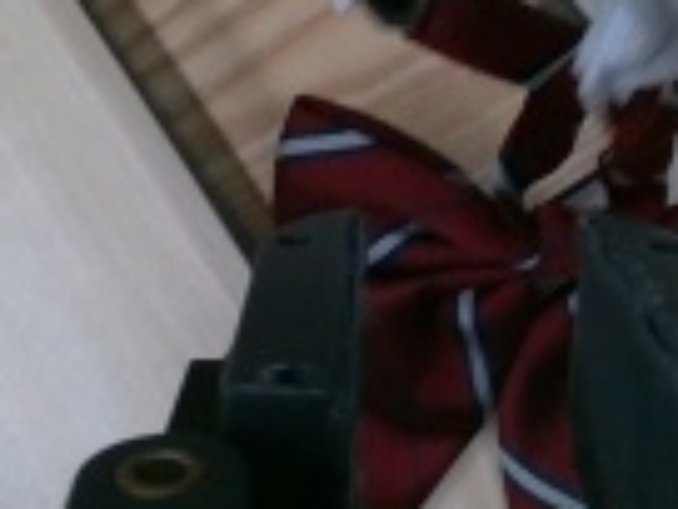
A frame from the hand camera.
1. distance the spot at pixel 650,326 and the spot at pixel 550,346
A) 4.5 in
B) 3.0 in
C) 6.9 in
C
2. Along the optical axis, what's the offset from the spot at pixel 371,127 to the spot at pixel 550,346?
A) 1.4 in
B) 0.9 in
A
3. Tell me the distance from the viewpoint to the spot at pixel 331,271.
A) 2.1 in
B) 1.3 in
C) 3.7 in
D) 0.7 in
C
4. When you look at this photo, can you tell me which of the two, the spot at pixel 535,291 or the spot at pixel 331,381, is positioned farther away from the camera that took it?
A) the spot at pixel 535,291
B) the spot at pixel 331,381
A
